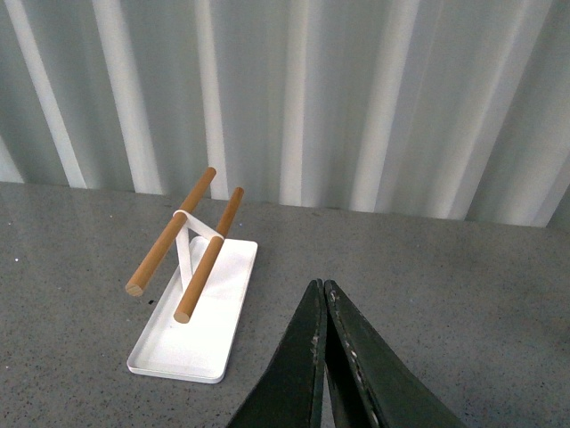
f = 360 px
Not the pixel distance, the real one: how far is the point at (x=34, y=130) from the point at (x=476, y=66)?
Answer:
Around 77.9 cm.
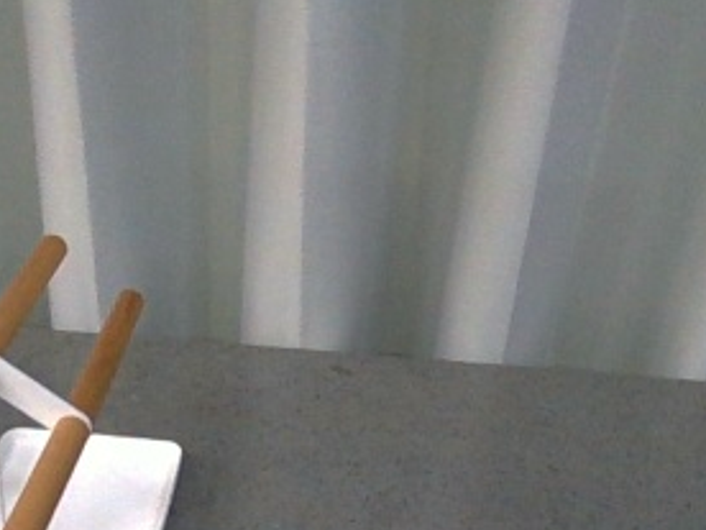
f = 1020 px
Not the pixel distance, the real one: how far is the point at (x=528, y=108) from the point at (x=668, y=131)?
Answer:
Around 9.7 cm.
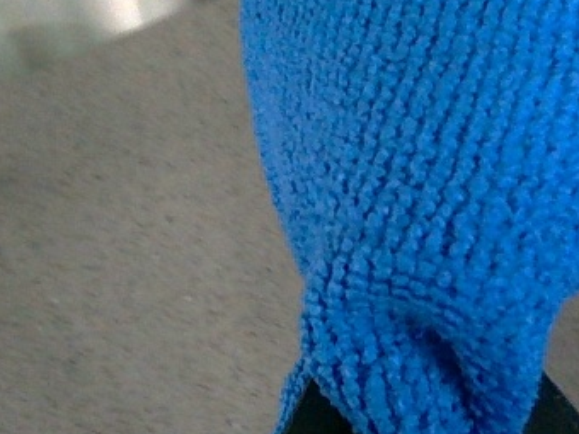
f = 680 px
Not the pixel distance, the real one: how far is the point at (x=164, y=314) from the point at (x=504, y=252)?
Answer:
Around 35.3 cm.
